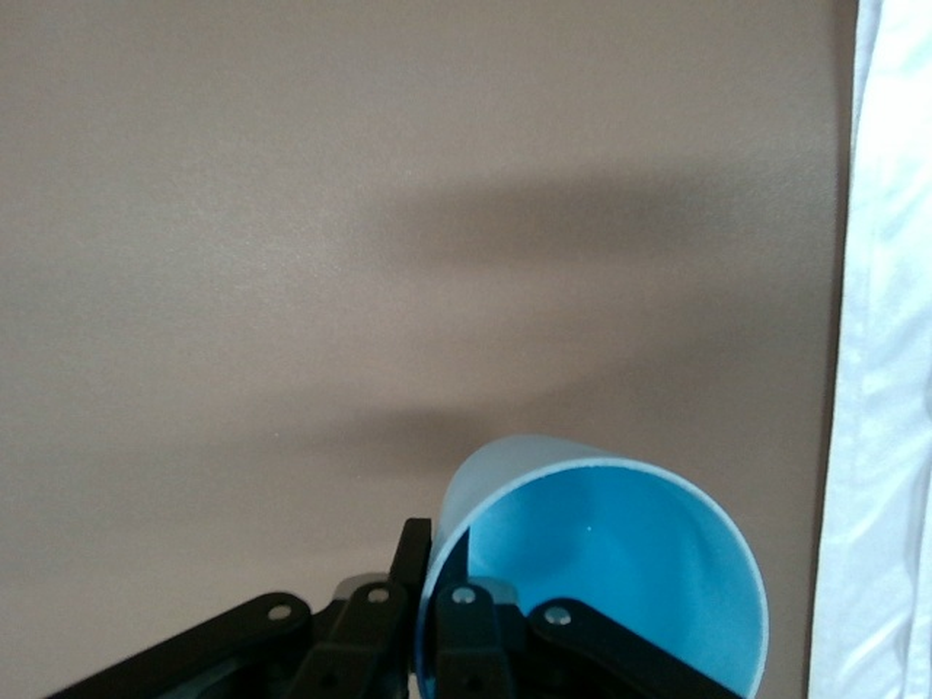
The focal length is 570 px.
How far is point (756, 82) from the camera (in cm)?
21.3
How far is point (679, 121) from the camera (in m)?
0.22
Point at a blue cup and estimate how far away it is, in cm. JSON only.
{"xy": [590, 524], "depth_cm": 19.7}
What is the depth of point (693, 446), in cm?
24.4
